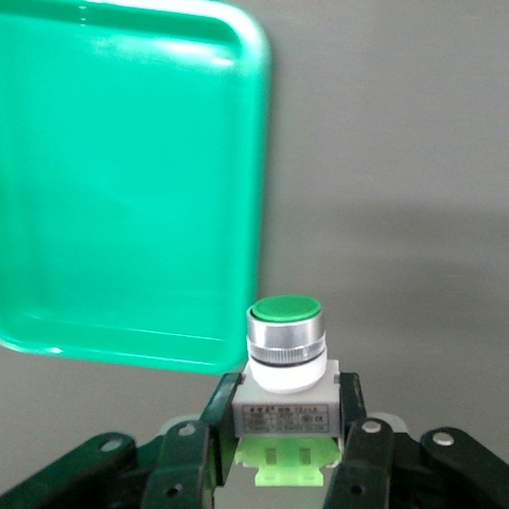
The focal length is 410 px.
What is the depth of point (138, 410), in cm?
47.2
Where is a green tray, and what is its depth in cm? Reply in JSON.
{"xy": [121, 108], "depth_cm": 35.8}
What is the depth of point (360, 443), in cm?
11.0
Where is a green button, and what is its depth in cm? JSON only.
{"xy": [279, 308], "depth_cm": 15.5}
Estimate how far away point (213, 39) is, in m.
0.334
